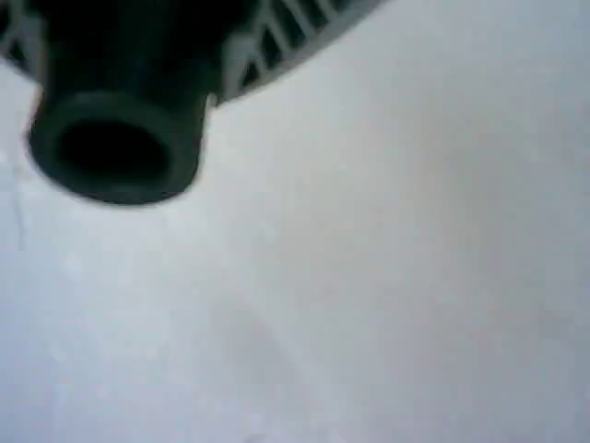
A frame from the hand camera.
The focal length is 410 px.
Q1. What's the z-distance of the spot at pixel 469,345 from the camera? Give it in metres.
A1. 0.21 metres.

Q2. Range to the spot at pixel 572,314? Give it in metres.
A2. 0.20 metres.

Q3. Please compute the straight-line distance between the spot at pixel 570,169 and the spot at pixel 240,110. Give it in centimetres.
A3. 15 centimetres.

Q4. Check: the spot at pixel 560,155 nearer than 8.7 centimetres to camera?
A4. No.

